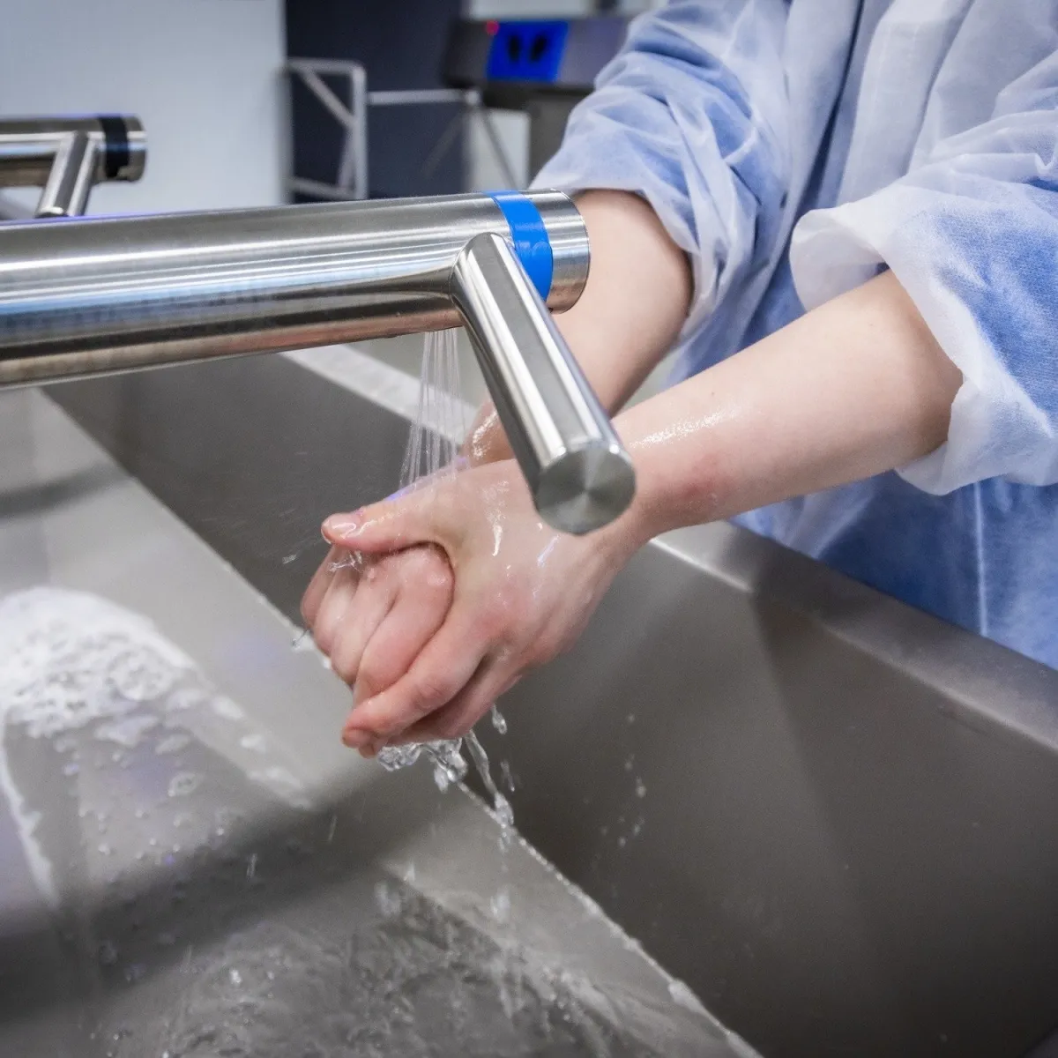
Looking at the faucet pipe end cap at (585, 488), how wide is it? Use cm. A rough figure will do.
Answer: Around 4 cm
